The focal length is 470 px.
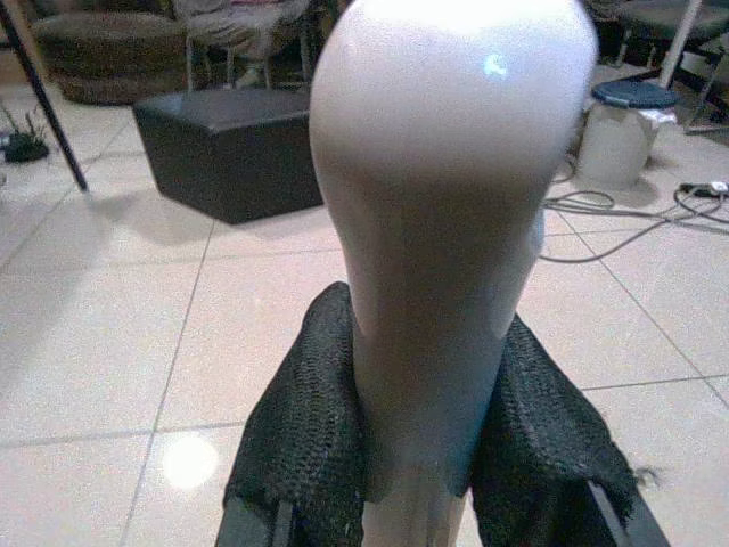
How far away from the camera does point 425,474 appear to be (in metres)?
0.07

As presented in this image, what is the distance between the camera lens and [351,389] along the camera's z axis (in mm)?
63

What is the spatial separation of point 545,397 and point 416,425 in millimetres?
17

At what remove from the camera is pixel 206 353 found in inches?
36.42

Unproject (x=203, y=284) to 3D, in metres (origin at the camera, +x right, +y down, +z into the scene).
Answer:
(-0.386, 0.017, 1.092)

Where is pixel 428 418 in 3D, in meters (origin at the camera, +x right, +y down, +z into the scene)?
(0.008, 0.019, 0.061)

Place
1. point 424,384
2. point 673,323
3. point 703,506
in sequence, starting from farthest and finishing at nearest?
point 673,323 → point 703,506 → point 424,384

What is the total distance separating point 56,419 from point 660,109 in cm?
159.9

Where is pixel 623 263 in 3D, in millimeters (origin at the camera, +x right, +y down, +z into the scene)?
(637, -33, 1153)

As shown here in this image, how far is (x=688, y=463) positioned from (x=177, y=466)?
2.714ft

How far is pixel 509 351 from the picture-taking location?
0.07 metres

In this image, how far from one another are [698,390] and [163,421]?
38.37 inches

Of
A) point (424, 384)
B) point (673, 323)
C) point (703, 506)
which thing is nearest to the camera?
point (424, 384)

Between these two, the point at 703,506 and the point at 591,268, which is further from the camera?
the point at 591,268

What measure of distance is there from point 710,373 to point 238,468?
1.08 meters

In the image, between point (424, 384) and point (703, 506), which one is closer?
point (424, 384)

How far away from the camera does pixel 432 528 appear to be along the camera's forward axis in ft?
0.25

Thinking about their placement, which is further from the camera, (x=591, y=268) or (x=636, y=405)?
(x=591, y=268)

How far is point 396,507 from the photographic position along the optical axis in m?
0.07

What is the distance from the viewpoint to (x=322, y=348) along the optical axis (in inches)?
2.83

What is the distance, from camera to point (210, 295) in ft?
3.47

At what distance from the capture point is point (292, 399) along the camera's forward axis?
6.2 centimetres

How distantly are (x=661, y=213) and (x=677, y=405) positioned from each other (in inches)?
27.60
